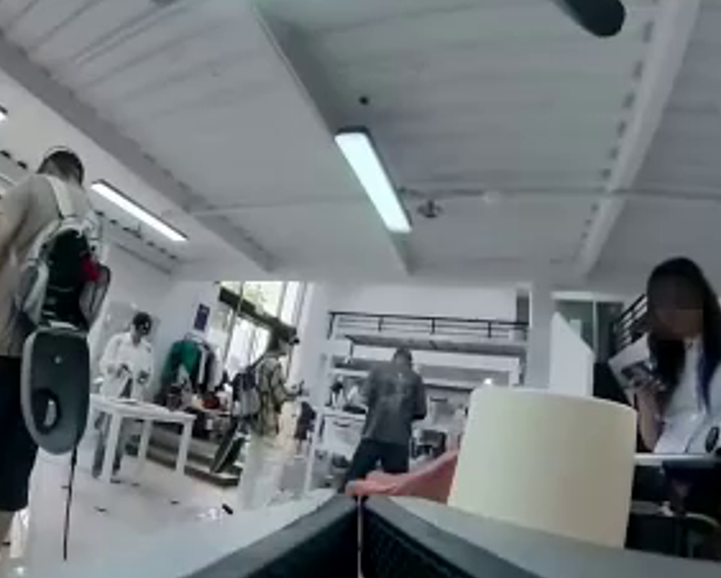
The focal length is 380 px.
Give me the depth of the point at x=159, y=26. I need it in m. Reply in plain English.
The point at x=159, y=26 appears at a camera distance of 1.95 m.
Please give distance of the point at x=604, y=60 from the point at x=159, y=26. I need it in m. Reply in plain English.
The point at x=604, y=60 and the point at x=159, y=26 are 2.56 m apart.
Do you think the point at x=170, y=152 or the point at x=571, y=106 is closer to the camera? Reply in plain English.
Of the point at x=170, y=152 and the point at x=571, y=106, the lower depth value goes to the point at x=571, y=106.
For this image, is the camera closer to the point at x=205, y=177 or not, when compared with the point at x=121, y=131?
no
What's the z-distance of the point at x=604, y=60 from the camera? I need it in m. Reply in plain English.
The depth of the point at x=604, y=60 is 1.75 m.
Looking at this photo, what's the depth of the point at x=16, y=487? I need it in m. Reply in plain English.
The point at x=16, y=487 is at a depth of 1.04 m.
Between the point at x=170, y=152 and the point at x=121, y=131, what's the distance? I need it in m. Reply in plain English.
Going straight from the point at x=170, y=152 to the point at x=121, y=131 covers 0.46 m.
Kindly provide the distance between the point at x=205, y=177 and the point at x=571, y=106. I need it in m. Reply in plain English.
The straight-line distance between the point at x=205, y=177 and the point at x=571, y=106 is 3.14 m.
